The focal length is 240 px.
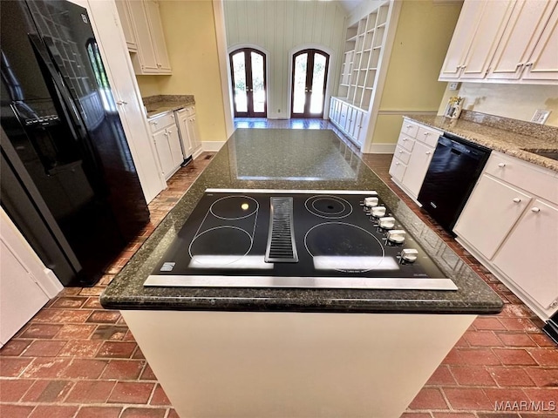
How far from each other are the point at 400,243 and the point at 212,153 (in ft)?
15.0

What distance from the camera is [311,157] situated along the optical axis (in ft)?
4.76

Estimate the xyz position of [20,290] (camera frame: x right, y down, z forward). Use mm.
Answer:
(-1632, 515, 1488)

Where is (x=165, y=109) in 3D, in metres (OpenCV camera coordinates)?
(-1.67, -1.47, 3.46)

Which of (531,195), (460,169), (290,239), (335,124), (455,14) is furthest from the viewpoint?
(335,124)

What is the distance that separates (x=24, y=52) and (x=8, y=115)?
1.22 ft

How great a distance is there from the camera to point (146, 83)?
12.7 ft

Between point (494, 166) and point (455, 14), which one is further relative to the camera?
point (455, 14)

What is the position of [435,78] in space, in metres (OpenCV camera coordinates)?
(2.70, -2.24, 4.06)

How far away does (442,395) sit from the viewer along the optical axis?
1.25 meters

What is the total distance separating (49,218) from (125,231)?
2.19 feet

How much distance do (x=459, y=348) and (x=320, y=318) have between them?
145cm

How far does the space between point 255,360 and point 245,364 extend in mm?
39

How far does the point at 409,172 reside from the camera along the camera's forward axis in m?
3.09

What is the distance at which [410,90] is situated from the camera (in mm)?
4156

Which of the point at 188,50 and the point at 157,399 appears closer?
the point at 157,399

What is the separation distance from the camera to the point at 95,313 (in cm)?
163

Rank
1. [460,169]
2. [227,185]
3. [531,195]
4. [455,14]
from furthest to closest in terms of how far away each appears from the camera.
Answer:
[455,14]
[460,169]
[531,195]
[227,185]

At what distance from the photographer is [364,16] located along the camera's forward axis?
509cm

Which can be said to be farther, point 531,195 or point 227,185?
point 531,195

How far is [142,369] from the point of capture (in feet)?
4.38

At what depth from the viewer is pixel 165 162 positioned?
3373 mm

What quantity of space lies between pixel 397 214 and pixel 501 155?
5.39ft
